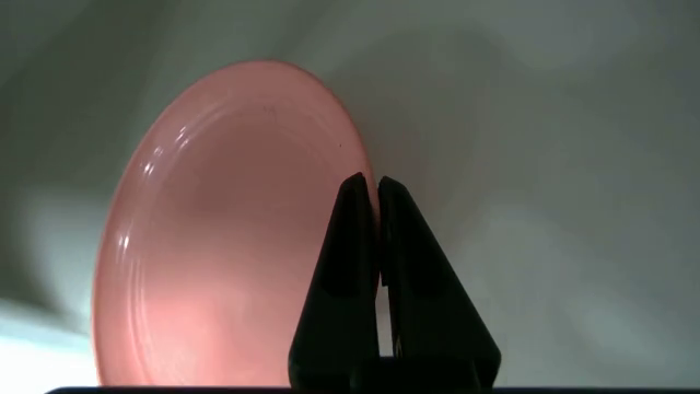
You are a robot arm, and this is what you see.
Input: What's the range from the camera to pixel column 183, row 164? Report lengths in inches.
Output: 7.0
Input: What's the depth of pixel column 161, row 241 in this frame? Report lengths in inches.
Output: 7.1
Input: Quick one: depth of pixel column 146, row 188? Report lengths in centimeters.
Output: 18.5
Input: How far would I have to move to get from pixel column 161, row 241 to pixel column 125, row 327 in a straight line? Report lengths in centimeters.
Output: 4.7
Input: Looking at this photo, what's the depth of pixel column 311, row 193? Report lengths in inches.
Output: 5.7
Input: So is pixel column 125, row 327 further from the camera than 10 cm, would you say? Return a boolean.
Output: true
